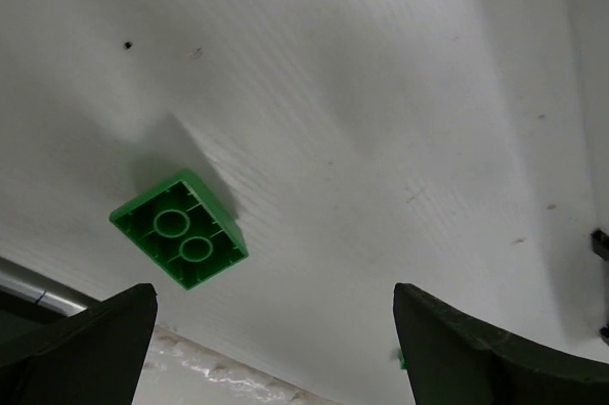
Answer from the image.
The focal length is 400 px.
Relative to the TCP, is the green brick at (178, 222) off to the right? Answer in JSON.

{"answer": false}

